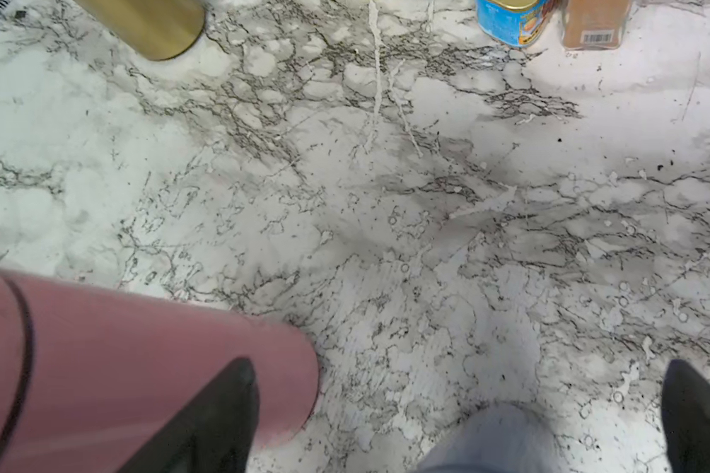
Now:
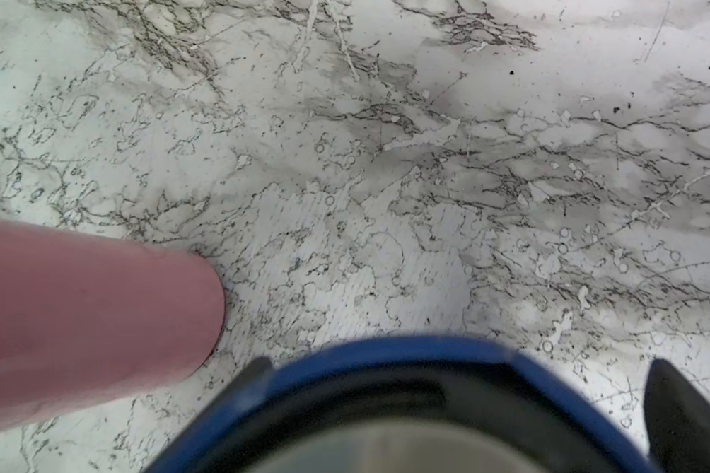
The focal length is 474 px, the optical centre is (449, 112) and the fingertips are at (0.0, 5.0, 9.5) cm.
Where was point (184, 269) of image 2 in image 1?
[281, 337]
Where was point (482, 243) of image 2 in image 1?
[547, 300]
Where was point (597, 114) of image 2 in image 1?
[643, 172]
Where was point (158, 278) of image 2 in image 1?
[259, 346]
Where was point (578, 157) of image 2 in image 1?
[629, 213]
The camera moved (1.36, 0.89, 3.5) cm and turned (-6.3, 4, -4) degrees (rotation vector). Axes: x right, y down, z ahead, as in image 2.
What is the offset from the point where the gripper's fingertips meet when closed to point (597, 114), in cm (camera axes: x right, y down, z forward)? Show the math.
Match in image 1: (643, 172)
Lens distortion: small, but non-square pixels can throw off triangulation
Depth ≈ 27.1 cm
Right of the camera = (x - centre x) * depth / focal length = (597 - 449) * 27.1 / 474 = 8.5 cm
Down from the camera = (y - centre y) * depth / focal length = (114 - 112) * 27.1 / 474 = 0.1 cm
From the fingertips = (right, down, depth) - fingertips = (8.5, 0.1, 27.1) - (0.0, 5.0, 9.5) = (8.5, -4.9, 17.6) cm
Between the fingers? no
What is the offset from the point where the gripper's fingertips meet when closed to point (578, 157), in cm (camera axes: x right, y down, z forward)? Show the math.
Match in image 1: (629, 213)
Lens distortion: small, but non-square pixels can throw off triangulation
Depth ≈ 26.5 cm
Right of the camera ≈ 7.2 cm
Down from the camera ≈ 2.3 cm
From the fingertips = (right, down, depth) - fingertips = (7.2, 2.3, 26.5) - (0.0, 5.0, 9.5) = (7.2, -2.7, 17.0) cm
Between the fingers? no
